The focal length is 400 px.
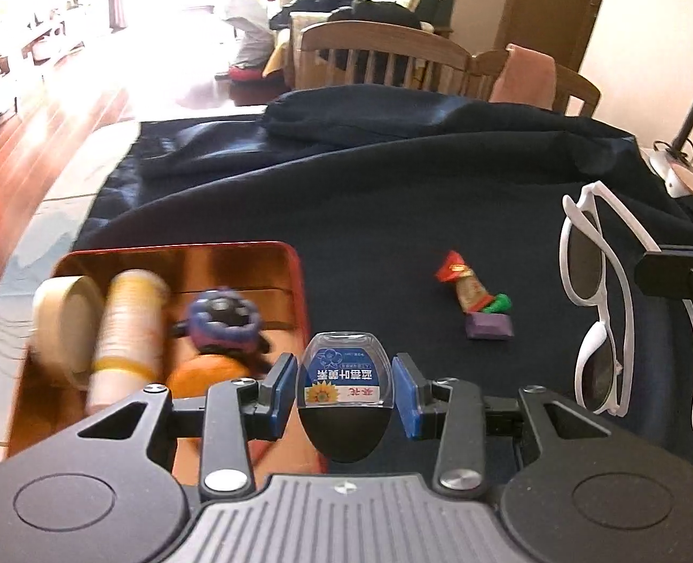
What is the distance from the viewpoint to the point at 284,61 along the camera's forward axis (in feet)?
5.911

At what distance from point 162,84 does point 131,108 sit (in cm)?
40.0

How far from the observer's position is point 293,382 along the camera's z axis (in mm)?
131

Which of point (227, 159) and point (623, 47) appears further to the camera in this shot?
point (623, 47)

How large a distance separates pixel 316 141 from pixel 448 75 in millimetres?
733

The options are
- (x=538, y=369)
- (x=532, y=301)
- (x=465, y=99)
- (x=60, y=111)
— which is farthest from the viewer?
(x=60, y=111)

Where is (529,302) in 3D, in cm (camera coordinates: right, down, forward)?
(17.1, 2.1, 34.7)

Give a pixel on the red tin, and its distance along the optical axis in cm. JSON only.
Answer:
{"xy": [298, 285], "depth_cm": 25.1}

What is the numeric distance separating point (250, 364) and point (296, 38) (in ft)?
5.925

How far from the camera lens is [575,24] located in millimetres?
1792

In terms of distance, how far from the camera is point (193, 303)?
0.240 metres

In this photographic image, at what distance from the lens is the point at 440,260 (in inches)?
14.45

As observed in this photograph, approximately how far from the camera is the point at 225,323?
23.7 cm

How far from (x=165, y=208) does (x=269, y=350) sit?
0.170m

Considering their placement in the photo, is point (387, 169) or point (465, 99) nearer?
point (387, 169)

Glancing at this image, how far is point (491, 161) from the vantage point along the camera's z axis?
0.436 meters

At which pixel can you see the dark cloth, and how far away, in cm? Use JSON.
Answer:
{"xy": [375, 211], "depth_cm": 39.1}

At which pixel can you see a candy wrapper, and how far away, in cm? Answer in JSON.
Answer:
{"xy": [464, 283], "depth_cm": 33.0}

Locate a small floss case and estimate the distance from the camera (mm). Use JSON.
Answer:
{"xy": [345, 375], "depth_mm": 147}

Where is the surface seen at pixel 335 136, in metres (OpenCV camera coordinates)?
(-0.013, -0.170, 0.448)

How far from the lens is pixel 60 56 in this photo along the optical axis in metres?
2.455
